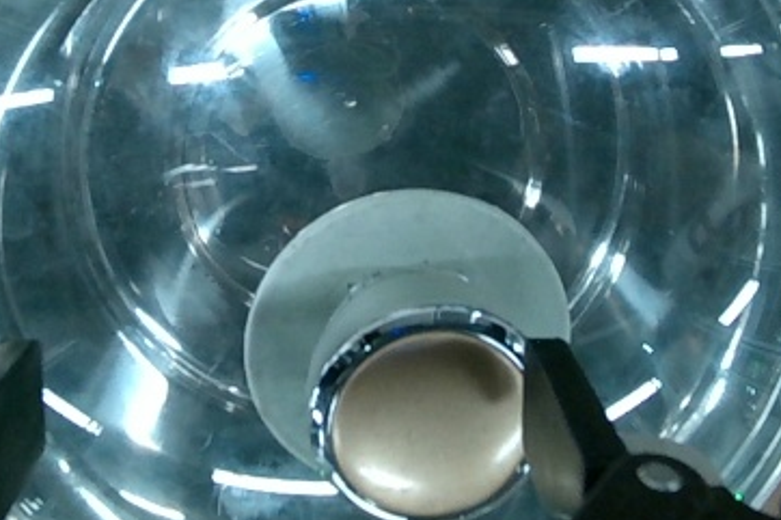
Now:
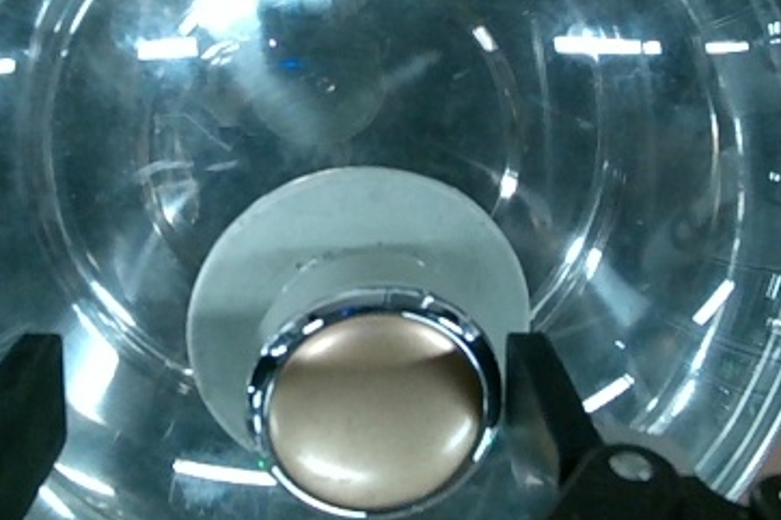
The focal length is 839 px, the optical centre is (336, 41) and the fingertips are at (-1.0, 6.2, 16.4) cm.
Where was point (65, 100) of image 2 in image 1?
[100, 126]
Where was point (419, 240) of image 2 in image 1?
[463, 257]
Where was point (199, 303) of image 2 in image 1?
[256, 325]
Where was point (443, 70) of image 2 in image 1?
[463, 82]
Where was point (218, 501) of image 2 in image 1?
[277, 514]
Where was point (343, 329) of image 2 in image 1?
[401, 347]
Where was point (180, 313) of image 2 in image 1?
[225, 334]
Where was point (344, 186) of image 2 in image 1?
[390, 209]
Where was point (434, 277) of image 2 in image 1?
[479, 292]
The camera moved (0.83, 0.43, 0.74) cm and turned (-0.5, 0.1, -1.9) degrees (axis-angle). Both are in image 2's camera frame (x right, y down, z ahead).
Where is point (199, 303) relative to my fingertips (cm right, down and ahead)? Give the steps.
Match in image 1: (256, 325)
Lens distortion: small
Corrected for the turn = (256, 325) rotated by (0.5, -0.1, 1.9) degrees = (246, 314)
Shift in x = 246 - 199 = 47 px
Pixels from centre = 246 - 336 = -90 px
Depth = (focal length · move right - pixels from centre · move ahead) / shift = (839 · 0.83 - (-90) · 0.74) / 47 = (696.37 - (-66.6)) / 47 = 762.97 / 47 = 16.2 cm
Right of the camera = (x - centre x) · depth / focal length = (199 - 336) · 16.2 / 839 = -2.6 cm
Down from the camera = (y - centre y) · depth / focal length = (303 - 41) · 16.2 / 839 = 5.1 cm
Offset = (right, down, depth) - fingertips = (-2.6, 5.1, 16.2) - (-1.0, 6.2, 16.4) = (-1.6, -1.1, -0.2) cm
Between the fingers? maybe
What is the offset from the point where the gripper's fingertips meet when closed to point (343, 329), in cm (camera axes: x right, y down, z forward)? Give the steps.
Match in image 1: (401, 347)
Lens distortion: small
Corrected for the turn = (401, 347) rotated by (0.5, -0.1, 1.9) degrees = (389, 341)
Shift in x = 389 - 343 = 46 px
Pixels from centre = 389 - 336 = 53 px
Depth = (focal length · move right - pixels from centre · move ahead) / shift = (839 · 0.83 - 53 · 0.74) / 46 = (696.37 - 39.22) / 46 = 657.15 / 46 = 14.3 cm
Right of the camera = (x - centre x) · depth / focal length = (343 - 336) · 14.3 / 839 = 0.1 cm
Down from the camera = (y - centre y) · depth / focal length = (329 - 41) · 14.3 / 839 = 4.9 cm
Offset = (right, down, depth) - fingertips = (0.1, 4.9, 14.3) - (-1.0, 6.2, 16.4) = (1.1, -1.3, -2.1) cm
Between the fingers? maybe
